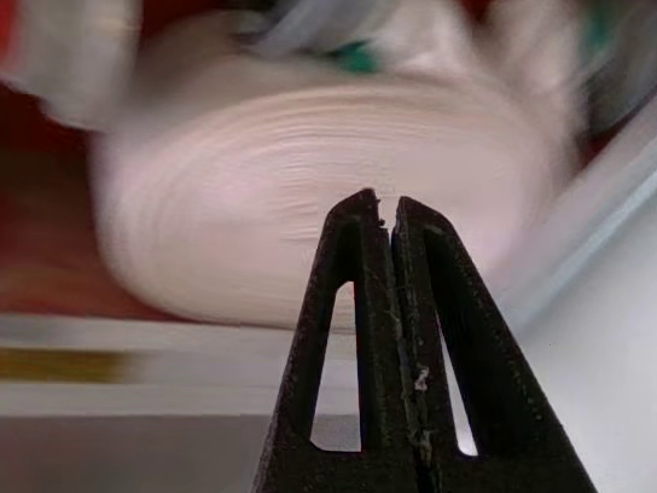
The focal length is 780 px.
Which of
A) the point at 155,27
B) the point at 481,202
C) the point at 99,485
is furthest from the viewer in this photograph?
the point at 99,485

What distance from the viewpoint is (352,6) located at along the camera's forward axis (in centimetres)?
40.1

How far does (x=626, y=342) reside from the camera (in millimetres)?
507

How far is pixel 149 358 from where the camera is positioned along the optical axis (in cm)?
47.6

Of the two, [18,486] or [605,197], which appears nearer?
[605,197]

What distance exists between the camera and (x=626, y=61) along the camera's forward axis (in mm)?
504

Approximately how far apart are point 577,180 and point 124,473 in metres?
0.39

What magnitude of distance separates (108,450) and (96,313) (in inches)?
5.80

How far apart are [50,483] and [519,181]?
1.297 feet

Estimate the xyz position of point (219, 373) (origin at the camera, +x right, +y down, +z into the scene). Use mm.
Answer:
(-71, 82, 510)

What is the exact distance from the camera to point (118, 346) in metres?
0.46

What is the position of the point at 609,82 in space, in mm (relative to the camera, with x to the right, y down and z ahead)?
(184, -108, 513)

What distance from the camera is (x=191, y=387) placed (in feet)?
1.68

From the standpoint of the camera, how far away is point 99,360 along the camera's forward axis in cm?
46.4

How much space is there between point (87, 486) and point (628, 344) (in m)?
0.40

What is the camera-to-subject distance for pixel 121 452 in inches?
22.21

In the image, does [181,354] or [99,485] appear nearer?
[181,354]

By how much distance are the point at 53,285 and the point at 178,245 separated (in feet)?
0.25

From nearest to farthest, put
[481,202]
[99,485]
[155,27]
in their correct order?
[155,27]
[481,202]
[99,485]

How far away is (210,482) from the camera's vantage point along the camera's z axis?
2.115ft

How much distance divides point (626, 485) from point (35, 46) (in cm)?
45.1

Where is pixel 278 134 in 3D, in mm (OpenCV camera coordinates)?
(-28, -62, 431)
